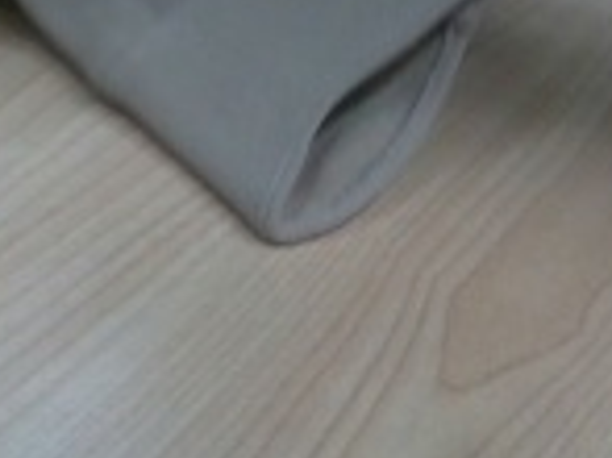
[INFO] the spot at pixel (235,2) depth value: 21.1 cm
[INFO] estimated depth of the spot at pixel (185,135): 19.4 cm
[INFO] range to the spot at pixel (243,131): 19.2 cm
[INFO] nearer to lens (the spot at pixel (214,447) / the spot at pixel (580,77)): the spot at pixel (214,447)
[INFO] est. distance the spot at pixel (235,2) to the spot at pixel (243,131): 3.6 cm
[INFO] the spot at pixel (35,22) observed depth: 21.3 cm
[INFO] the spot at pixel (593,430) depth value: 16.1 cm
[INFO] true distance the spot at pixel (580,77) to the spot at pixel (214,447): 15.7 cm
